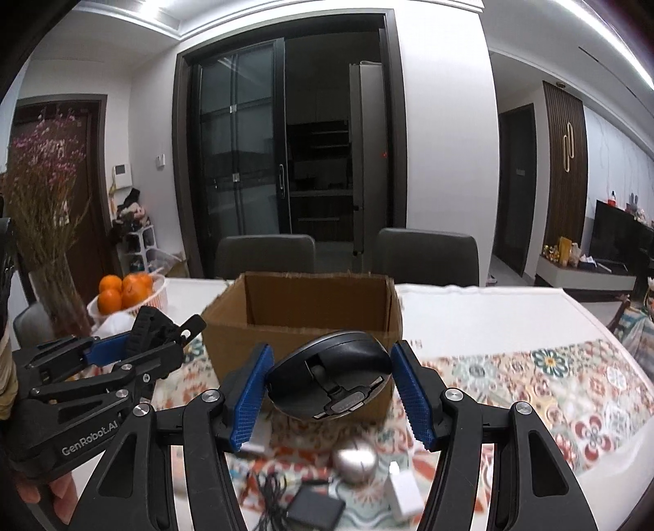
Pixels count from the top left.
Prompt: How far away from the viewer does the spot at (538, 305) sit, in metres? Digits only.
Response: 0.512

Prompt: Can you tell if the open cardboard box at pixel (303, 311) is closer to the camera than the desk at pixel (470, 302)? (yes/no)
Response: Yes.

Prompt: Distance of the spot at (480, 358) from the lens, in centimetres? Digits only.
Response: 38.2

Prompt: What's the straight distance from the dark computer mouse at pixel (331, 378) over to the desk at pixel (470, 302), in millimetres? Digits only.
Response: 586

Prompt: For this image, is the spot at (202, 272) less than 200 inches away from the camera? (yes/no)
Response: Yes.

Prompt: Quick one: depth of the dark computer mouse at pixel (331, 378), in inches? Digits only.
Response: 3.7

